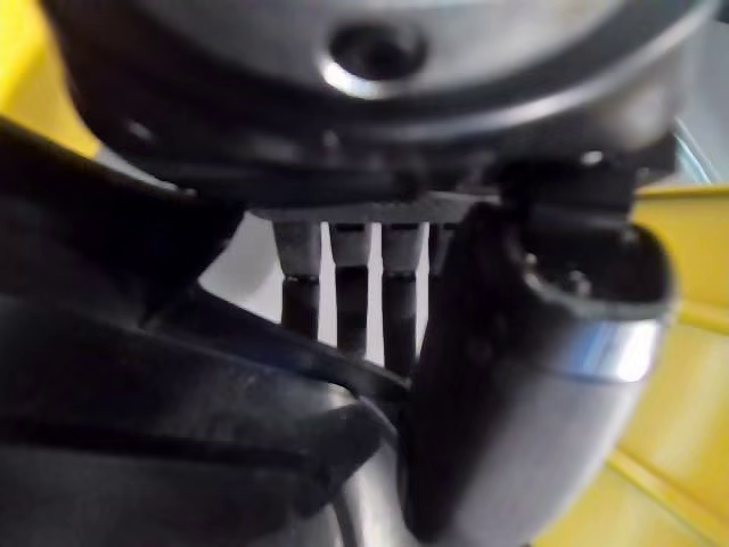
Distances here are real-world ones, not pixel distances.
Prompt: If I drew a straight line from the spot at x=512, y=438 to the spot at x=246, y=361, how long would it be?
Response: About 55 mm.

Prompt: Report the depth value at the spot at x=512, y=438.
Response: About 51 mm.

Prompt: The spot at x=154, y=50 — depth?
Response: About 44 mm.

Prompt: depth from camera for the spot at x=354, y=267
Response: About 143 mm.

